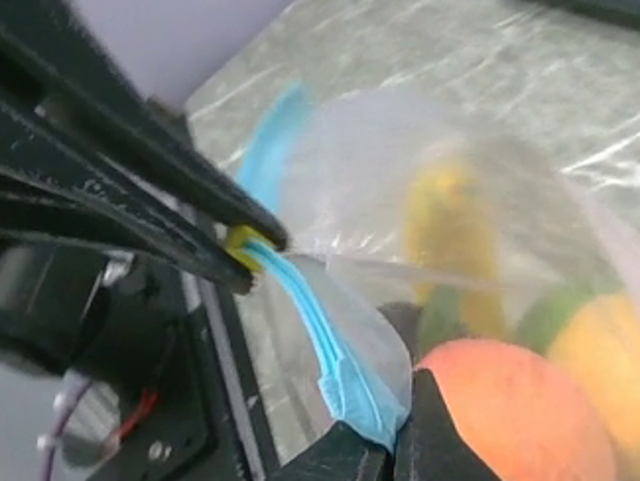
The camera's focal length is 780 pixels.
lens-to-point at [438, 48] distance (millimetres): 540
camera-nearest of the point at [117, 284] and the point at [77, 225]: point at [77, 225]
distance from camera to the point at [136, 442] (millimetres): 525
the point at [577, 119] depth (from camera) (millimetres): 428
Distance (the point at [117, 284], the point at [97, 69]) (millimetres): 464
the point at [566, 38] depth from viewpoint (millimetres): 465
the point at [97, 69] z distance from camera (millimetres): 168
